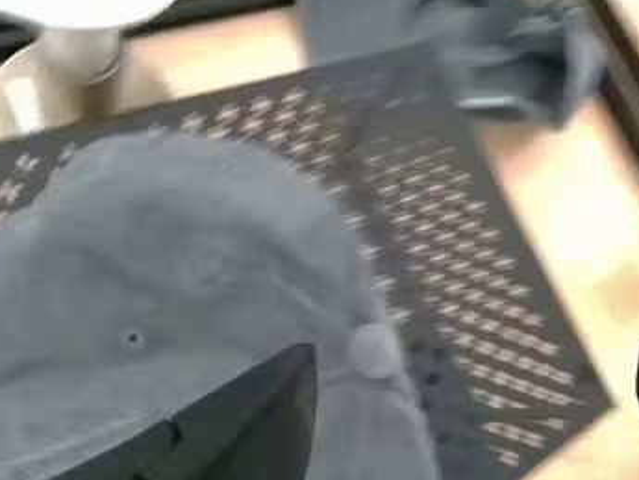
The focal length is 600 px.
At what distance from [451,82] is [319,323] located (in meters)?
0.183

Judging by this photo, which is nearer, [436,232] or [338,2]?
[436,232]

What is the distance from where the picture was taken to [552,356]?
28.0 cm

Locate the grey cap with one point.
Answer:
(100, 364)

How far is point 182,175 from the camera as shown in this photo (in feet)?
0.590

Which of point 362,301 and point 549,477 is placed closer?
point 362,301

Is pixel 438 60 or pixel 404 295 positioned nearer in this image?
pixel 404 295

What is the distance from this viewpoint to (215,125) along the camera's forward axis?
10.61 inches

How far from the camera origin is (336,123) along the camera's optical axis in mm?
287

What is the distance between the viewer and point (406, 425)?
0.609 ft

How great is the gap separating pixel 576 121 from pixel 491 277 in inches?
12.15

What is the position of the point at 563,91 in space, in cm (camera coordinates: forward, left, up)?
(45.9, -19.6, 11.9)

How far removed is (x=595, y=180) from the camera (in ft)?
1.660

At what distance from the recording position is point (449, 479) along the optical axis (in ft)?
0.804

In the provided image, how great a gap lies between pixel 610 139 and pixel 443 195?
12.75 inches

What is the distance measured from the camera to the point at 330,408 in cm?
18.6

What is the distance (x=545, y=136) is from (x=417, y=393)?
1.089 ft

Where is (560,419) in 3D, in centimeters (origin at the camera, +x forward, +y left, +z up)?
(27.0, -11.5, -8.6)
